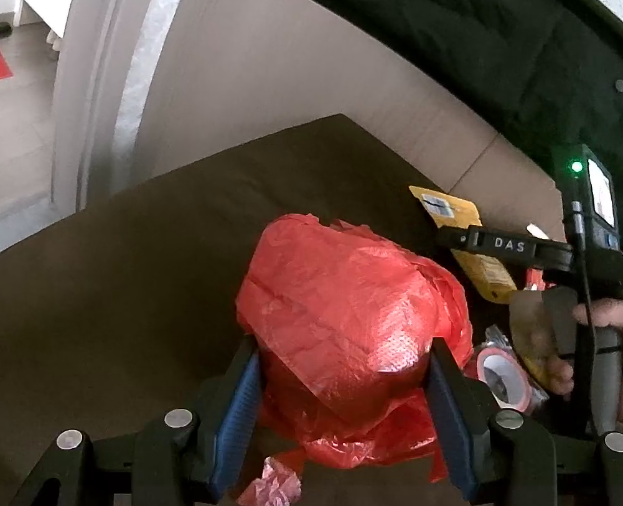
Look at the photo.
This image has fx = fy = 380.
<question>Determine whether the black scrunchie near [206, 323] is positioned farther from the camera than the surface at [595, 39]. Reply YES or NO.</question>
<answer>Not in this picture.</answer>
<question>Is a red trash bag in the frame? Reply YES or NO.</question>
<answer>YES.</answer>
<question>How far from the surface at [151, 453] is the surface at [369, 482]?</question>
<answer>12.5 cm.</answer>
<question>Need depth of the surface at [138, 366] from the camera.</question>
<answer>14.4 cm.</answer>
